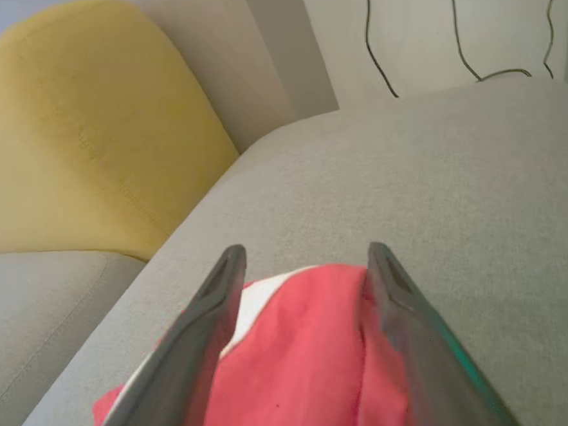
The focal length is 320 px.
Point to a yellow back cushion, then give the depth in m.
column 54, row 129, 0.472 meters
What is the distance between the camera and the spot at column 555, row 329 (m)? Use a full sentence.
The depth of the spot at column 555, row 329 is 0.164 meters.
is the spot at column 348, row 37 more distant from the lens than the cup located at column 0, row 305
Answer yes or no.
I'd need a view that shows the cup, and this one doesn't.
